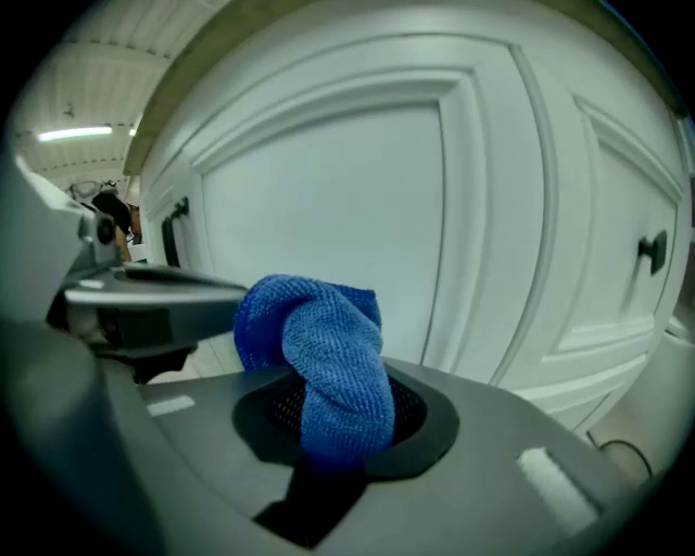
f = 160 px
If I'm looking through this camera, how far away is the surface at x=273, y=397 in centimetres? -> around 5.9 centimetres
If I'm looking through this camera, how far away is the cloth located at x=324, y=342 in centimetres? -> around 6.7 centimetres
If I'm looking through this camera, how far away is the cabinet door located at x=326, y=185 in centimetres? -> around 8.7 centimetres
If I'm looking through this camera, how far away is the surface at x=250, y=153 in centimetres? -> around 9.4 centimetres
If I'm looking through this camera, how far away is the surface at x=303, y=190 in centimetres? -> around 9.3 centimetres
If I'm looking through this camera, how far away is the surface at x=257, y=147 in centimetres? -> around 9.0 centimetres
